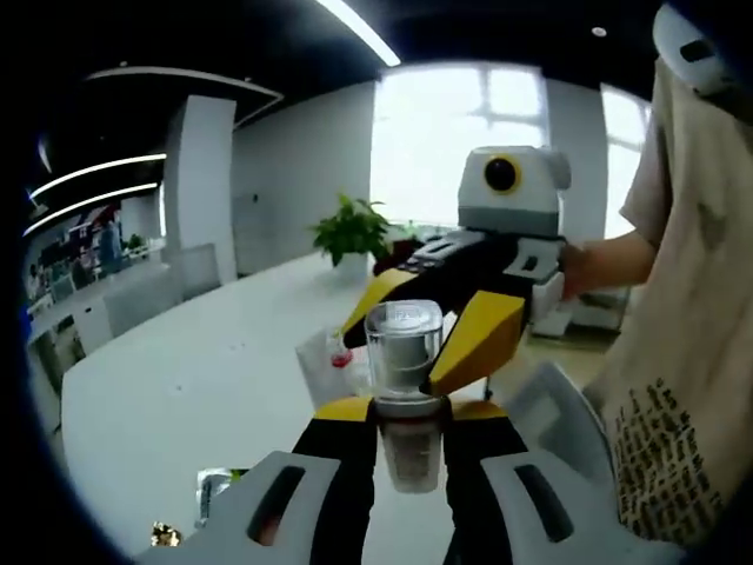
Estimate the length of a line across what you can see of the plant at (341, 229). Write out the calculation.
Physical span ≈ 31.8 cm
Edge pixels: (314, 231), (387, 226)
Apparent span = √((387 - 314)² + (231 - 226)²) = 73 px
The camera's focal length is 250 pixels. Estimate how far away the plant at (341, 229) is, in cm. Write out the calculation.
Distance = focal length × physical span / apparent span = 250 × 31.8 / 73 = 108.9 cm
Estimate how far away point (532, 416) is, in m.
0.278
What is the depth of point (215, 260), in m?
1.534
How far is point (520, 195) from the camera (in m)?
0.138
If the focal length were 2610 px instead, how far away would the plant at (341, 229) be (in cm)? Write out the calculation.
Distance = focal length × physical span / apparent span = 2610 × 31.8 / 73 = 1137.0 cm
